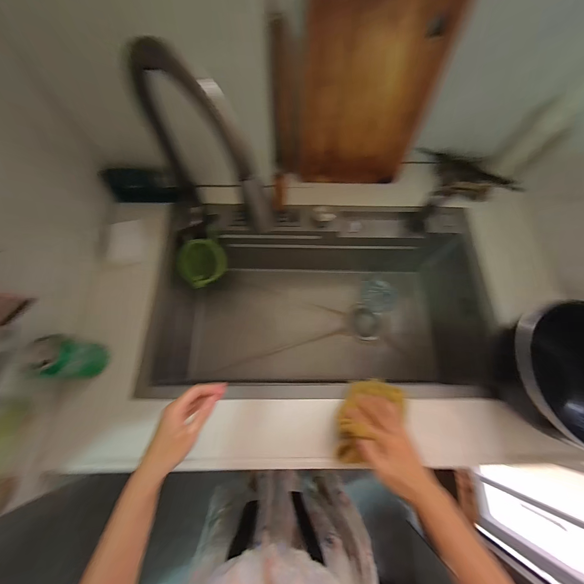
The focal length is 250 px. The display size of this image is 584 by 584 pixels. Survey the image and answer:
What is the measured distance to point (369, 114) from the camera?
504 mm

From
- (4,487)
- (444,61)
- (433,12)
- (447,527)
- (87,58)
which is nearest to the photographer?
(4,487)

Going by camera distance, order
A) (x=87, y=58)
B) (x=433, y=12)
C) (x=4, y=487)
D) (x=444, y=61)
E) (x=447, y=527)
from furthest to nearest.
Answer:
(x=87, y=58) → (x=444, y=61) → (x=433, y=12) → (x=447, y=527) → (x=4, y=487)

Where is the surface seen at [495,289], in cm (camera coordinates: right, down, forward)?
(46.6, -0.6, 57.3)

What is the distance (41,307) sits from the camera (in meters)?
0.39

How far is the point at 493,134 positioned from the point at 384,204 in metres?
0.25

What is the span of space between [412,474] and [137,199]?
0.83m

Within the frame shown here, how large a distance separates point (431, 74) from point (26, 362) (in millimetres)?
793

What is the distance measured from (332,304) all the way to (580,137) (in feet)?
2.01

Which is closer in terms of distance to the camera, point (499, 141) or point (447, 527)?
point (447, 527)

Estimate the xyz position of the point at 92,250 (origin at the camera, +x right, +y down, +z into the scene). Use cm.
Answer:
(-44.5, -9.2, 55.7)

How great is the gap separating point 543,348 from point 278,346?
600 millimetres

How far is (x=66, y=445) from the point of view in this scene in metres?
0.44

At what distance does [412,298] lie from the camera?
0.68m

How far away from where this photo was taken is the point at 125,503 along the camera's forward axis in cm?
27.5

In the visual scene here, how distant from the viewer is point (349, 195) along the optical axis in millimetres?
627

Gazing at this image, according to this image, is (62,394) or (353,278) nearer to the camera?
(62,394)

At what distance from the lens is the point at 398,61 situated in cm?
43.2

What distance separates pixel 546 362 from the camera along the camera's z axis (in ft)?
1.67

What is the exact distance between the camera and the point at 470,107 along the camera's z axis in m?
0.54

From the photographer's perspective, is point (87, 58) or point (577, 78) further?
point (87, 58)

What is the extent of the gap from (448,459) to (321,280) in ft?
1.64

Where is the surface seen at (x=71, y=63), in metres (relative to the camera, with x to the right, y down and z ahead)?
(-0.437, -0.453, 0.496)
